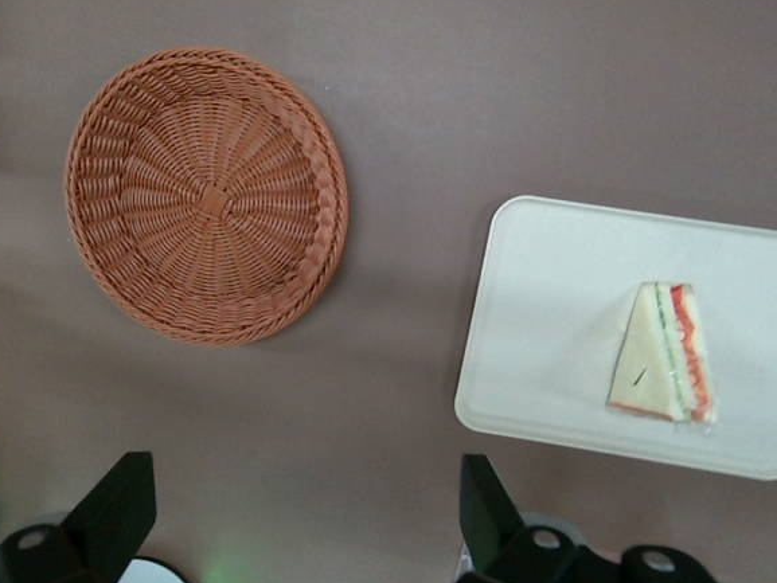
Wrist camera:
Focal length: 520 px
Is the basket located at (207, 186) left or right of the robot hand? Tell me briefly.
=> Left, no doubt.
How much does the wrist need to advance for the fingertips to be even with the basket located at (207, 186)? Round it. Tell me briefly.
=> 40 cm forward.
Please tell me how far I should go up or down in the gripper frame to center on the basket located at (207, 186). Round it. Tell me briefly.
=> Nudge it 10 cm up.
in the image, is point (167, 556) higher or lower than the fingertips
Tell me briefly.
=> In the image, point (167, 556) appears lower than the fingertips.
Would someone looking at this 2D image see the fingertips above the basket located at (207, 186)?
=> No.
